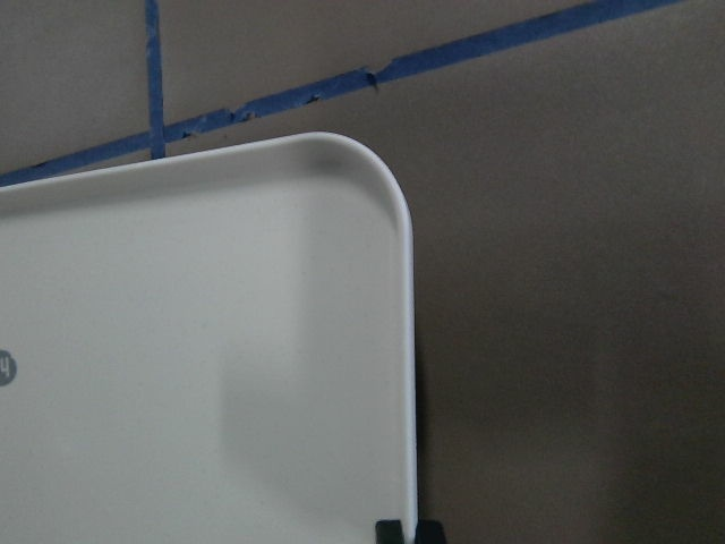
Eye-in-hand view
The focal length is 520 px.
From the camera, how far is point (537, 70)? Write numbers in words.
Two hundred eleven millimetres.

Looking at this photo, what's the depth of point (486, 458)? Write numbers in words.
Two hundred five millimetres.

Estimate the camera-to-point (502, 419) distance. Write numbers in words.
Two hundred four millimetres.

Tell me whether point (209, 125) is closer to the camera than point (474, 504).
No.

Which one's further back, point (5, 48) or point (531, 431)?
Point (5, 48).

